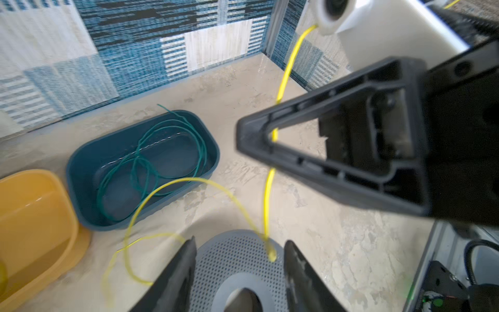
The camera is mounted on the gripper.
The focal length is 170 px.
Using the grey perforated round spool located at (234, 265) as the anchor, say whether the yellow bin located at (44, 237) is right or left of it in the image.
left
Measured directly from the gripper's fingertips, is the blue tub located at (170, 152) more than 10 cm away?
yes
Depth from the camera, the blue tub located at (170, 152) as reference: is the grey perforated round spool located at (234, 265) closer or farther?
closer
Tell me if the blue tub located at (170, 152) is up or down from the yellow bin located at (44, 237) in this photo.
up
